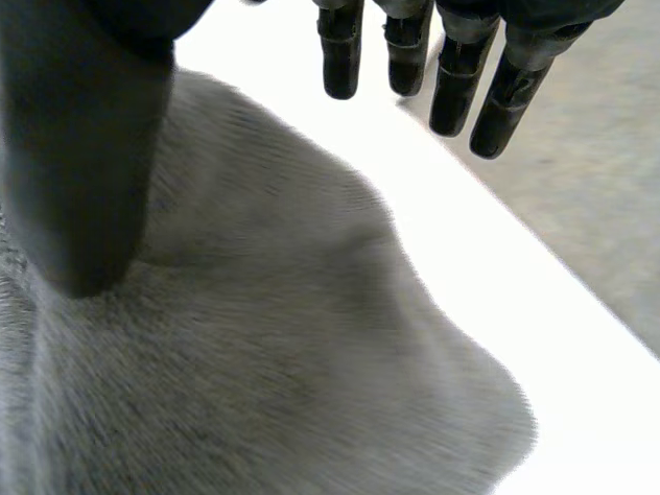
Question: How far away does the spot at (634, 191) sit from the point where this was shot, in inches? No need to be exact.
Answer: It's 23 inches away.

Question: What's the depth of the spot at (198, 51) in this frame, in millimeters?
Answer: Somewhere near 631 millimeters.

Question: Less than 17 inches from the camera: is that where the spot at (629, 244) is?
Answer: No

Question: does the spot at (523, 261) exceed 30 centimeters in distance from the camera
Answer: Yes

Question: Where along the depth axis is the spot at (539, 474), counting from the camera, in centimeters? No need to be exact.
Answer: Estimated at 35 centimeters.

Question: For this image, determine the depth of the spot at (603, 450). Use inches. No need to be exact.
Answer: I'd say 16 inches.

